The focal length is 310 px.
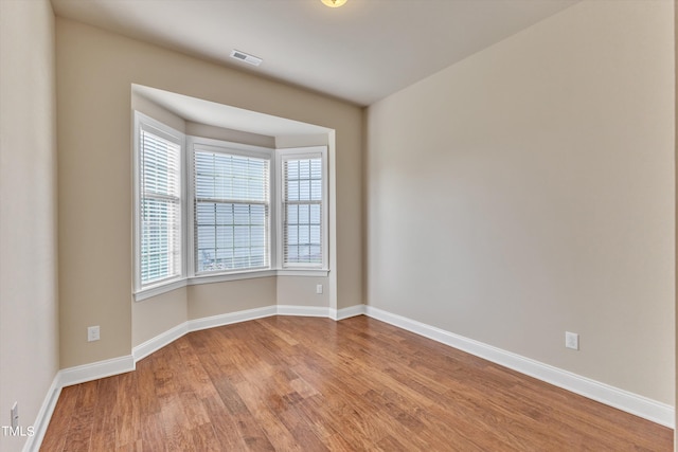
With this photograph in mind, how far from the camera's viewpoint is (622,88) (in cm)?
212

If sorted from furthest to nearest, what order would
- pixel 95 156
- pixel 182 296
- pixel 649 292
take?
pixel 182 296 → pixel 95 156 → pixel 649 292

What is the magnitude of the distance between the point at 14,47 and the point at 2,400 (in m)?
1.72

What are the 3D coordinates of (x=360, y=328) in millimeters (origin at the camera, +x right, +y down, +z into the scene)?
(268, 1267, 3787)

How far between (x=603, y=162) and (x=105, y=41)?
4.07 m

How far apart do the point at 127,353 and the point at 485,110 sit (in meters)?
3.94

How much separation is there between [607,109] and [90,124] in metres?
4.00

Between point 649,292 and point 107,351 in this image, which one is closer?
point 649,292

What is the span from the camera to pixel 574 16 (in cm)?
233

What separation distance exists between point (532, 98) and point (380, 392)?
2708mm

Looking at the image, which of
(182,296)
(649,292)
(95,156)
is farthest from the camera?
(182,296)

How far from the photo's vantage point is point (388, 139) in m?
4.02

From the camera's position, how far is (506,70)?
2.76 meters

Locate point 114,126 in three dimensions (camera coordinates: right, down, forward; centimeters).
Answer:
(-193, -86, 265)

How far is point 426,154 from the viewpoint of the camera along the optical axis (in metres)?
3.53

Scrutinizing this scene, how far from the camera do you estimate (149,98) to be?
3.06 meters

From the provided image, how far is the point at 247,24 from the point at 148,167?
67.4 inches

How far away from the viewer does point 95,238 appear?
8.41ft

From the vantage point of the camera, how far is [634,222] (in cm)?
208

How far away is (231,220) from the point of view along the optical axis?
408 centimetres

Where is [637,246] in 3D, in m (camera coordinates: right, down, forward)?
(2.01, 0.14, 2.07)

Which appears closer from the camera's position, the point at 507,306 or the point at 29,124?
the point at 29,124

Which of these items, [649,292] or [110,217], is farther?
[110,217]
